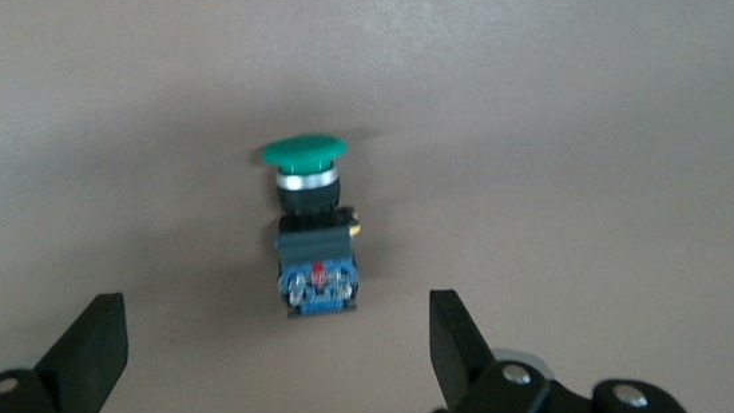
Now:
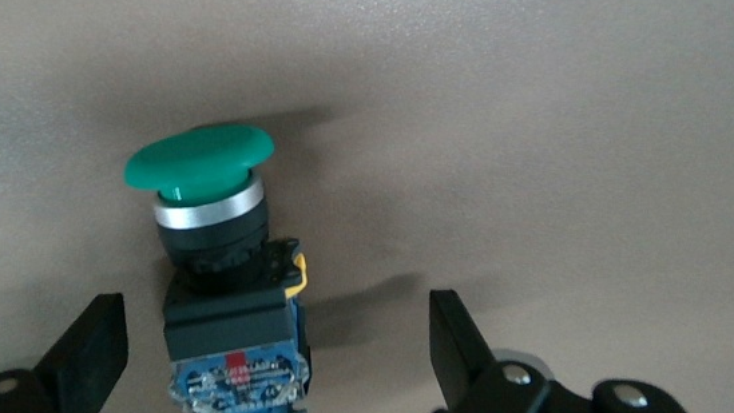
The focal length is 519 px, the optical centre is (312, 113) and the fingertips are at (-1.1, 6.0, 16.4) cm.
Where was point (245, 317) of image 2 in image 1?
[323, 244]
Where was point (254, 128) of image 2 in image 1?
[330, 137]
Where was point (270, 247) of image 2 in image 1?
[337, 210]
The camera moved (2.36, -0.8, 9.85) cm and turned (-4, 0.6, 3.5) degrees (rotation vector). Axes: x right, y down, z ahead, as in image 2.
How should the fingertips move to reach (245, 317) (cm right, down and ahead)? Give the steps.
In image 1: (323, 244)
Lens distortion: small
With the camera's turn undone = (323, 244) rotated by (4, -0.6, -3.5) degrees = (324, 205)
Shift in y = 205 - 317 = -112 px
Pixels from centre = 205 - 113 = 92 px
Depth = (focal length * move down - pixels from centre * move ahead) / shift = (519 * (-0.8) - 92 * 9.85) / (-112) = (-415.2 - 906.2) / (-112) = -1321.4 / (-112) = 11.8 cm
Right of the camera = (x - centre x) * depth / focal length = (245 - 312) * 11.8 / 519 = -1.5 cm
Down from the camera = (y - centre y) * depth / focal length = (317 - 113) * 11.8 / 519 = 4.6 cm
From the fingertips = (right, down, depth) - fingertips = (-1.5, 4.6, 11.8) - (-1.1, 6.0, 16.4) = (-0.4, -1.4, -4.6) cm
Would the fingertips close on that exact spot? no
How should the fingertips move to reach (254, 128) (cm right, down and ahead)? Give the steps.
In image 1: (330, 137)
Lens distortion: small
With the camera's turn undone = (330, 137) rotated by (4, -0.6, -3.5) degrees = (325, 100)
Shift in x = 325 - 254 = 71 px
Pixels from centre = 325 - 312 = 13 px
Depth = (focal length * move right - pixels from centre * move ahead) / shift = (519 * 2.36 - 13 * 9.85) / 71 = (1224.84 - 128.05) / 71 = 1096.79 / 71 = 15.4 cm
Right of the camera = (x - centre x) * depth / focal length = (254 - 312) * 15.4 / 519 = -1.7 cm
Down from the camera = (y - centre y) * depth / focal length = (128 - 113) * 15.4 / 519 = 0.4 cm
From the fingertips = (right, down, depth) - fingertips = (-1.7, 0.4, 15.4) - (-1.1, 6.0, 16.4) = (-0.6, -5.6, -1.0) cm
Would the fingertips close on that exact spot? no
